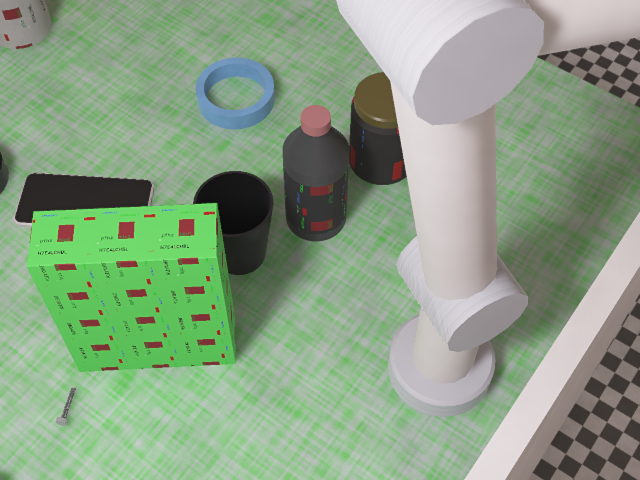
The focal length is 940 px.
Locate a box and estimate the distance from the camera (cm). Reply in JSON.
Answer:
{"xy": [136, 285], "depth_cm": 83.4}

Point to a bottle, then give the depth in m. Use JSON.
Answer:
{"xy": [315, 176], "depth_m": 0.960}

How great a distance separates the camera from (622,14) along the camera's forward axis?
0.525 m

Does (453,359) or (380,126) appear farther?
(380,126)

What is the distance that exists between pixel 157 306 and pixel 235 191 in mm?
195

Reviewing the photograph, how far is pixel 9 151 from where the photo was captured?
1132mm

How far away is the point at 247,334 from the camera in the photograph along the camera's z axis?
100.0 centimetres

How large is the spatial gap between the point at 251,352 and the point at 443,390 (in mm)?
205

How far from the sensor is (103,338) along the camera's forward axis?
3.005ft

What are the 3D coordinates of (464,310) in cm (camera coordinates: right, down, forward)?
(11.9, 5.8, 77.7)

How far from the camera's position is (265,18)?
4.109 ft

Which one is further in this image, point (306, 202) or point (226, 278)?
point (306, 202)

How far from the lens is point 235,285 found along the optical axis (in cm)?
103.3

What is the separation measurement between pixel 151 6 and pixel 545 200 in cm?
58.1

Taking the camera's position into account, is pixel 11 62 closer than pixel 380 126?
No

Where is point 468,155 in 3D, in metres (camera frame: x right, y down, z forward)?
(0.093, -0.053, 0.591)

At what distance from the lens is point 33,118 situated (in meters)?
1.159

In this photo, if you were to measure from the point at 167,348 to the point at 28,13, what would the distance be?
1.651 feet

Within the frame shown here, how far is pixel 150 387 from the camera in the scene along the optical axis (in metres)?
0.967
